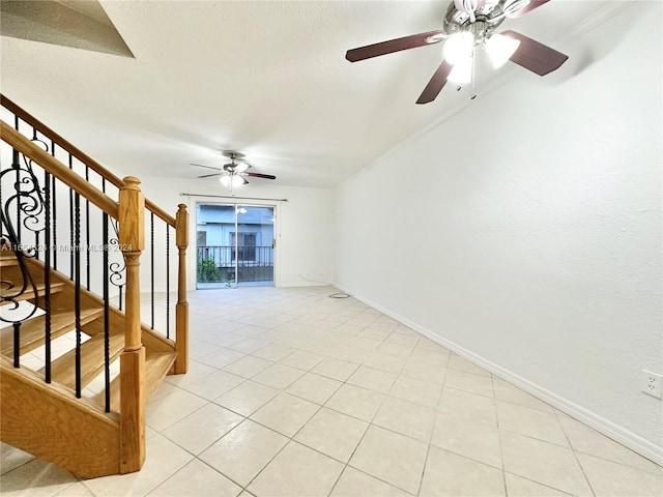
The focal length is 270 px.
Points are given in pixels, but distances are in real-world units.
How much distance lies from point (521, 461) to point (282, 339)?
2.13 metres

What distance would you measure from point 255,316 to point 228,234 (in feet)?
12.7

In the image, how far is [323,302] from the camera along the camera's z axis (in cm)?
457

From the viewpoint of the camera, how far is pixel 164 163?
4203 mm

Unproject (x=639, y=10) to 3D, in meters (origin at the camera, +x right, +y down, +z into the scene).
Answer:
(1.61, -1.24, 1.39)

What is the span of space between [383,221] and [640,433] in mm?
3013

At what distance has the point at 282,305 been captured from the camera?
4348 mm

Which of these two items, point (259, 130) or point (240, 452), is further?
point (259, 130)

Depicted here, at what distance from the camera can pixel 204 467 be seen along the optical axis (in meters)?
1.24

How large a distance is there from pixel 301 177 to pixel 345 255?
178 cm

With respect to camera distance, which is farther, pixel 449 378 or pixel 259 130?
pixel 259 130

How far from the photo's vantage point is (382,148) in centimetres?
362

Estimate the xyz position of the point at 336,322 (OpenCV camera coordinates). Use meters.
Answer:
(0.06, 0.97, 3.47)

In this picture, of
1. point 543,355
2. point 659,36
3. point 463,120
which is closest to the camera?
point 659,36

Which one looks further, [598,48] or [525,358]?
[525,358]

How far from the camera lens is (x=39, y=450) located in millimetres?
1093

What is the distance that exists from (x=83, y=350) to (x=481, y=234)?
2.91 m

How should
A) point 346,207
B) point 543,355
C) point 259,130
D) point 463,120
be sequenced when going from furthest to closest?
point 346,207
point 259,130
point 463,120
point 543,355

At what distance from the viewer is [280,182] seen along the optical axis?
564 centimetres

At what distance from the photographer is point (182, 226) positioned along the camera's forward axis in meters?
2.05

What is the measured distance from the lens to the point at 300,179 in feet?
17.6

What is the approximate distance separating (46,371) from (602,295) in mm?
2750

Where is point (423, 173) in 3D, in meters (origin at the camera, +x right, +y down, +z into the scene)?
(1.05, -0.86, 3.05)
